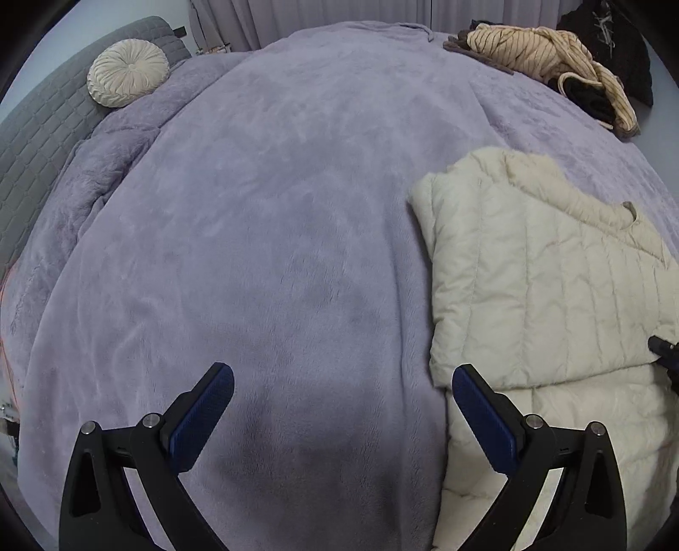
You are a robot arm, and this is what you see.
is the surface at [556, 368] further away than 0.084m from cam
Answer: yep
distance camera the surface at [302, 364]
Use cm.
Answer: It's roughly 16.8cm from the lens.
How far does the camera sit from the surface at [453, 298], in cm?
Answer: The camera is 15.2cm from the surface at [453, 298].
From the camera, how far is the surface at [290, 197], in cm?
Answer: 23.3cm from the camera.
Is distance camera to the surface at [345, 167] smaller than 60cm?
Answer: yep
